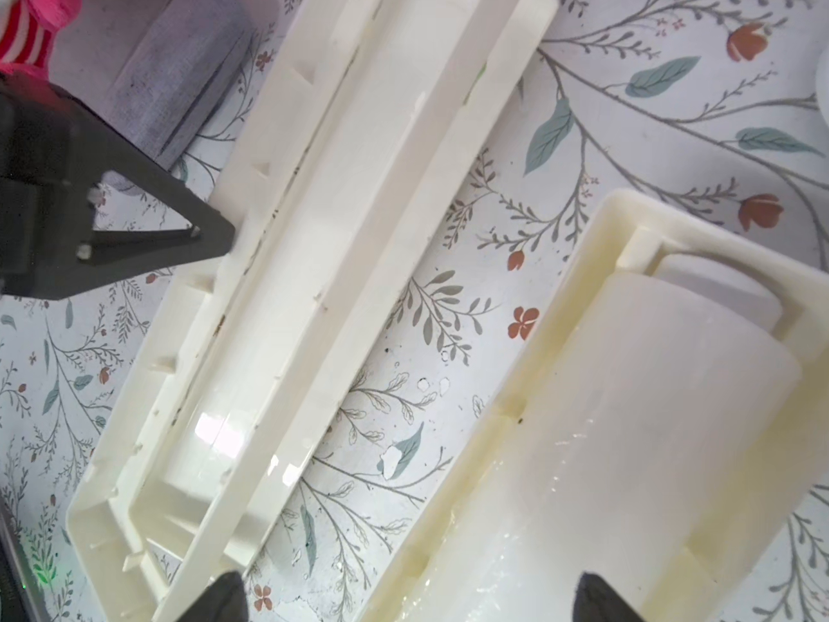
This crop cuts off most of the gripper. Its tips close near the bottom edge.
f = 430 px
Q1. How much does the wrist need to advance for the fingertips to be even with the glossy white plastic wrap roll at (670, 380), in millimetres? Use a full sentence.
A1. The axial distance from the jaws to the glossy white plastic wrap roll at (670, 380) is 50 mm.

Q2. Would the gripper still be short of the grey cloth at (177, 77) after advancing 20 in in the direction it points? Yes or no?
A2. no

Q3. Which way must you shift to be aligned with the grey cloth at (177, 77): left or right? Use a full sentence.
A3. The grey cloth at (177, 77) lies to the gripper's left.

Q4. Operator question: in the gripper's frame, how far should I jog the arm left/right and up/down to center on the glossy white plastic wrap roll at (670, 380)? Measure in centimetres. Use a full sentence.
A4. Aligning the claw with the glossy white plastic wrap roll at (670, 380) in the gripper's own frame takes 7.6 cm right and 2.4 cm up.

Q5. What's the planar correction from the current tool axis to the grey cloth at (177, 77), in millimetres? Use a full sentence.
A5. The sideways and vertical offset from the gripper's axis to the grey cloth at (177, 77) is 161 mm left and 114 mm up.

